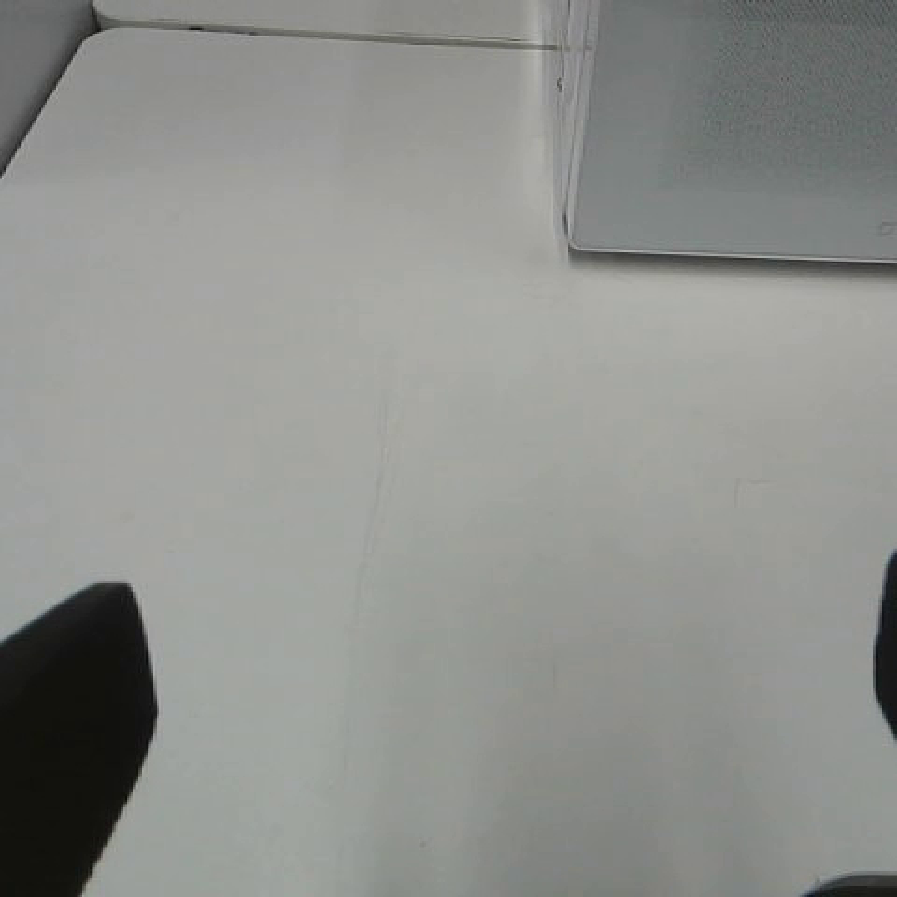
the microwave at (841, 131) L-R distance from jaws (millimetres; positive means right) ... 172
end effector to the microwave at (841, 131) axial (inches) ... 15.5
